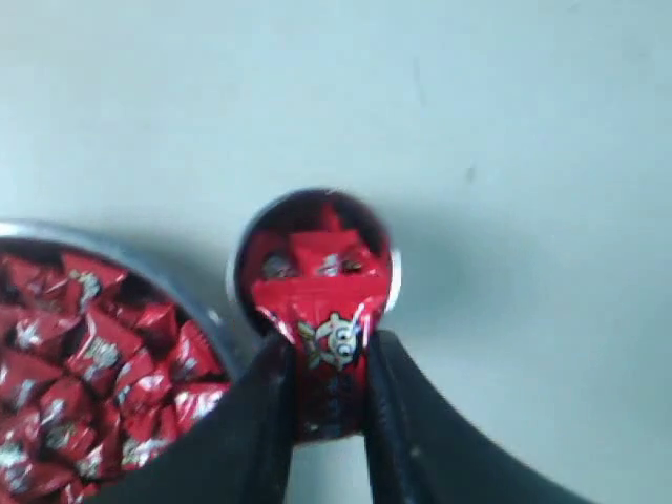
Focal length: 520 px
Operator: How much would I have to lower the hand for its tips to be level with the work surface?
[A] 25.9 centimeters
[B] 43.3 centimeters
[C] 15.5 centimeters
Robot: [C] 15.5 centimeters
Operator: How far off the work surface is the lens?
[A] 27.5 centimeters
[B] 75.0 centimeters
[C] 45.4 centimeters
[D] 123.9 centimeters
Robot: [A] 27.5 centimeters
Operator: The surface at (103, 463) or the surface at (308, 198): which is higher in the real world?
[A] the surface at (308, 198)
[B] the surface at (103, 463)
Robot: [A] the surface at (308, 198)
